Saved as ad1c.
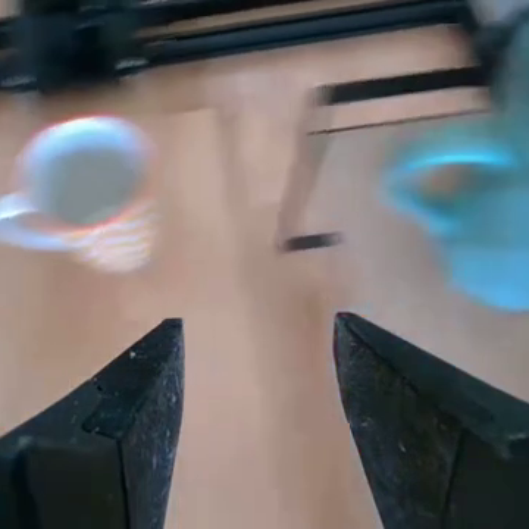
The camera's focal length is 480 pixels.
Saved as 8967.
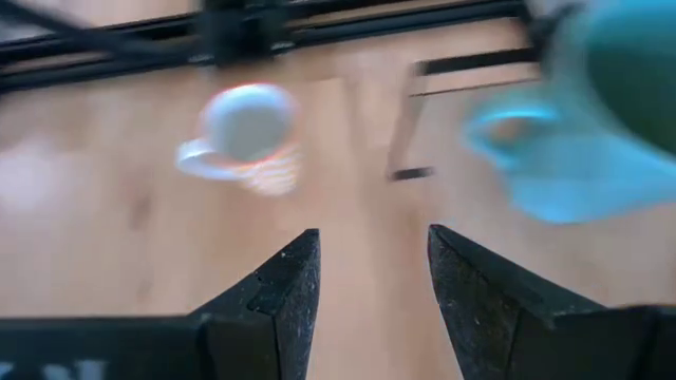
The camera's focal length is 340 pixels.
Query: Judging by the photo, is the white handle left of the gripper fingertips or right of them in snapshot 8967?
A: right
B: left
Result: B
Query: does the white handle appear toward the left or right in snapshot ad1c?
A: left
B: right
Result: A
